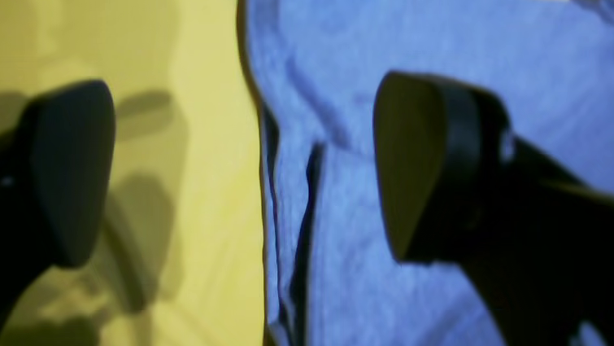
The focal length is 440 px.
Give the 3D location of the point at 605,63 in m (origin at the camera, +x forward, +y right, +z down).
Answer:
(0.454, 0.285, -0.107)

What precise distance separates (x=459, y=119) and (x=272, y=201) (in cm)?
15.7

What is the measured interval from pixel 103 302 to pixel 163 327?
0.028 metres

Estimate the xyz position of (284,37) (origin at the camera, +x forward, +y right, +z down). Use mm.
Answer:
(234, -13, -73)

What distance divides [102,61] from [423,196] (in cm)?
15.8

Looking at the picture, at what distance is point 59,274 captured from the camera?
0.165 m

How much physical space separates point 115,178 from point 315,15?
5.65 inches

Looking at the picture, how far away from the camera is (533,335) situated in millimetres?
74

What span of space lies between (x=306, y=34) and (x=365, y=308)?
0.151 meters

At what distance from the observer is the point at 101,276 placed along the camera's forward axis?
174mm

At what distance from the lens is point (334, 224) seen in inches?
9.18

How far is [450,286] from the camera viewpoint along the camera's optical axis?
0.288 meters

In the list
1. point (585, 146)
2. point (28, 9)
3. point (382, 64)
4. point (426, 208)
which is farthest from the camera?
point (585, 146)

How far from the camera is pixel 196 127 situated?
0.204 m

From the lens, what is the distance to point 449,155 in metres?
0.074

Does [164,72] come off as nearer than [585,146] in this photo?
Yes

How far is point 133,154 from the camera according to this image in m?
0.186

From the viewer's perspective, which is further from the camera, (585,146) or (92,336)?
(585,146)

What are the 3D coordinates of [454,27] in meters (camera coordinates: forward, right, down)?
(0.332, 0.107, -0.108)

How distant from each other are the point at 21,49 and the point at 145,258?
0.330ft

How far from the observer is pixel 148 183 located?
18.9cm

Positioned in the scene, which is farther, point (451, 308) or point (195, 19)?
point (451, 308)

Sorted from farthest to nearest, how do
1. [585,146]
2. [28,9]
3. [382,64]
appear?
[585,146] > [382,64] > [28,9]
